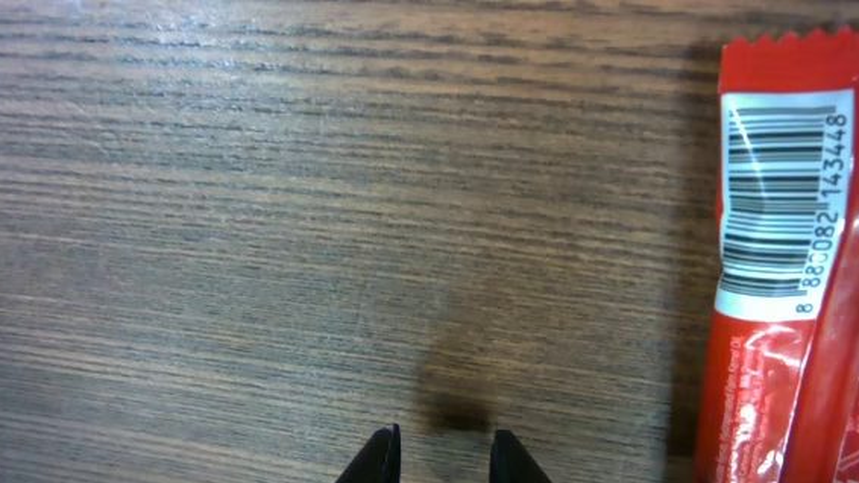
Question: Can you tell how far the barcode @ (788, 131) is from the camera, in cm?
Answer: Roughly 6.7 cm.

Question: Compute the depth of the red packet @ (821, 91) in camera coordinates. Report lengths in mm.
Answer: Depth: 66 mm.

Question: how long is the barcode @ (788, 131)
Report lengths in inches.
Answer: It's about 1.3 in long.

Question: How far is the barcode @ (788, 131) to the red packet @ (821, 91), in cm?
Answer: roughly 0.6 cm

